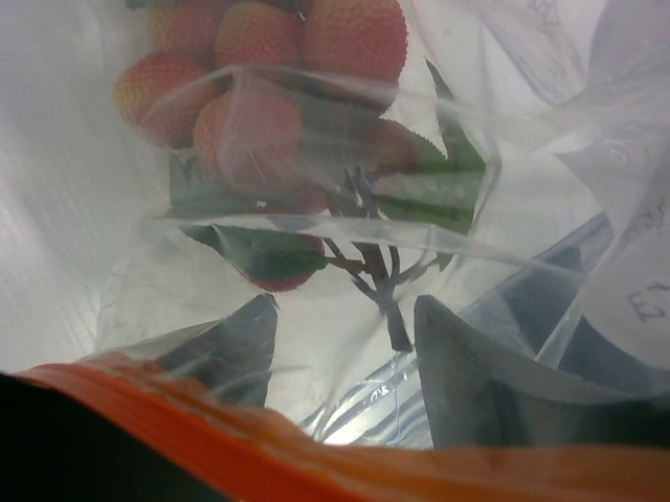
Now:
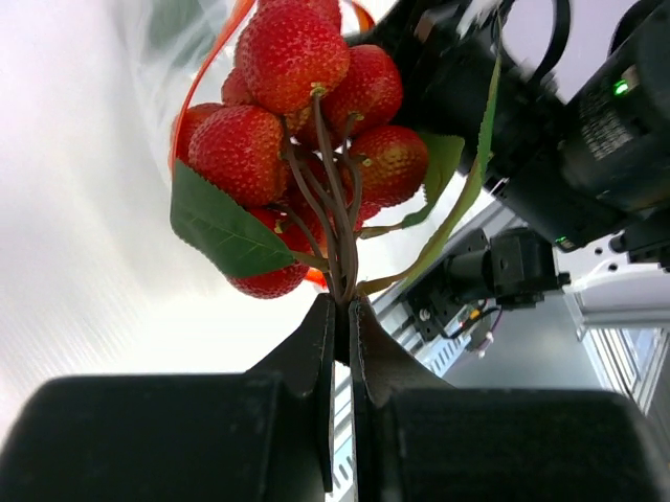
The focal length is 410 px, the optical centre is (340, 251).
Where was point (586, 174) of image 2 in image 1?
moved
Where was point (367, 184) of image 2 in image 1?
moved
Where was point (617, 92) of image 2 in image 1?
moved
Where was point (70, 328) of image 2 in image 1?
out of view
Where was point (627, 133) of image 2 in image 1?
moved
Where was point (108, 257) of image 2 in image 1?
out of view
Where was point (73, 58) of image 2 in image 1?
out of view
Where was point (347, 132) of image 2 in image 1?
moved
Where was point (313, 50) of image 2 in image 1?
moved
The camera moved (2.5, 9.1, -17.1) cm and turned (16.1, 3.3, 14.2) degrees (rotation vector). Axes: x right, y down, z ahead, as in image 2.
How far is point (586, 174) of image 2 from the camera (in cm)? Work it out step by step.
Same point in image 1: it moved, so can't triangulate
Depth by eye: about 16.2 cm
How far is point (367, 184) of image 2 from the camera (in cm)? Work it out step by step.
Same point in image 1: it moved, so can't triangulate
Depth by eye: about 16.5 cm
